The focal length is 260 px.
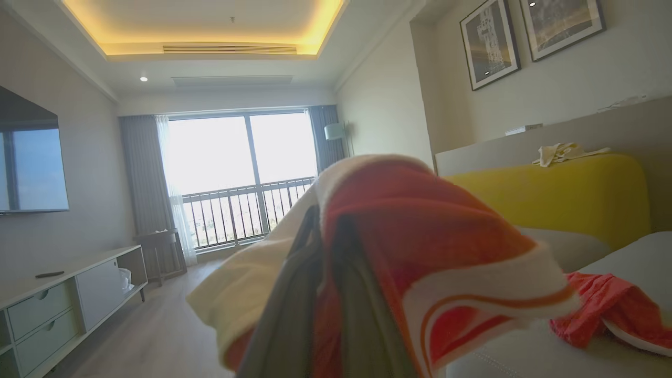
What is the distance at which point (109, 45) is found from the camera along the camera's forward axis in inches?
94.88

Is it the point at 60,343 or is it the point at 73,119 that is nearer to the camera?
the point at 60,343

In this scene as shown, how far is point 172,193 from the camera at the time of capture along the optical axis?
314.4 centimetres

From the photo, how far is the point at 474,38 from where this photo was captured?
6.604ft

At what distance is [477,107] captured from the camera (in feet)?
6.930

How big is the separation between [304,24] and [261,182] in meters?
2.096

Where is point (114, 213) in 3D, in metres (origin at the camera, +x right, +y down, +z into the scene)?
(-2.260, 0.330, 2.578)

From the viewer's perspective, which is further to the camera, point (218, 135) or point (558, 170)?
point (218, 135)

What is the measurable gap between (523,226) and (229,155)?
3.399 meters

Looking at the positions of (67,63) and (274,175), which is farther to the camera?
(274,175)

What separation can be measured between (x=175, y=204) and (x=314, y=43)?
2.577m

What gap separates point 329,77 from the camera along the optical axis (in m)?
3.653

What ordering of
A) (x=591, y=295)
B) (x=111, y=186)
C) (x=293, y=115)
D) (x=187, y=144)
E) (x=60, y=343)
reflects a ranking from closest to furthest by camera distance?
(x=591, y=295)
(x=60, y=343)
(x=111, y=186)
(x=187, y=144)
(x=293, y=115)

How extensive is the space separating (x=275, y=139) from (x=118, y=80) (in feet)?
6.396

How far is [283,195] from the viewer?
3.806 metres

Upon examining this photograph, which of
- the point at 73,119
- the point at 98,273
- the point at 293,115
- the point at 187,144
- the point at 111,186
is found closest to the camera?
the point at 98,273

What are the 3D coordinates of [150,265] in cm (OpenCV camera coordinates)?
(-198.8, 91.6, 273.4)

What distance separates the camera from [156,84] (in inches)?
122.44

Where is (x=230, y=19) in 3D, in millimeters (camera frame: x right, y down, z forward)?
(-1001, -1562, 2437)

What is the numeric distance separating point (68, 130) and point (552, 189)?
340.7 cm

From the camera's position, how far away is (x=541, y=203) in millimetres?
1241

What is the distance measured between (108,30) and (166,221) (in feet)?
6.698

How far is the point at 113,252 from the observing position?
195.8cm
